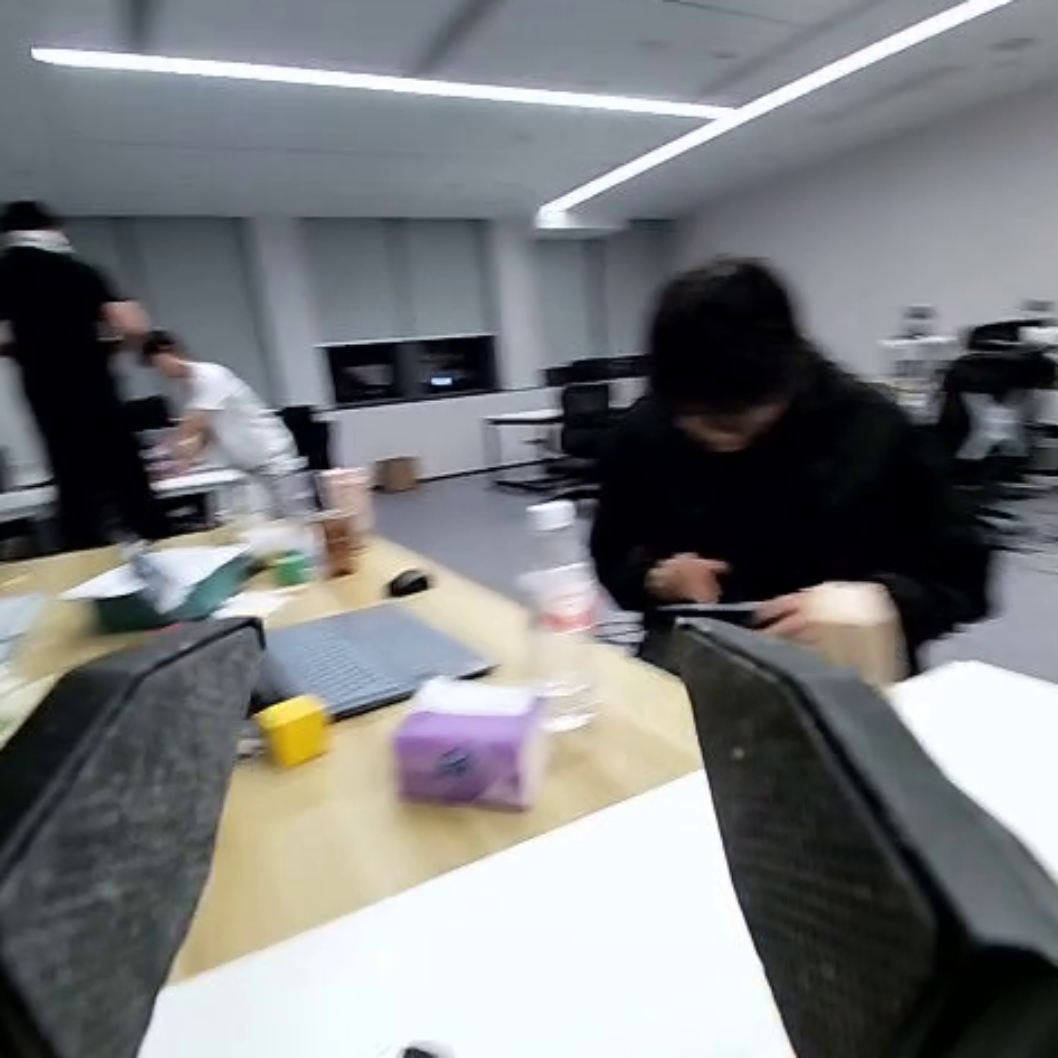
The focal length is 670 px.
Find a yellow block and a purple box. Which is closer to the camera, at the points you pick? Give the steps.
Yellow block: at (291, 723), depth ≈ 62.3 cm
Purple box: at (457, 757), depth ≈ 54.3 cm
Comparison: 54.3 < 62.3
Closer: purple box
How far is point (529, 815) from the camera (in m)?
0.532
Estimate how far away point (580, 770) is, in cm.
58.4
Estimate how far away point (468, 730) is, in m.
0.541
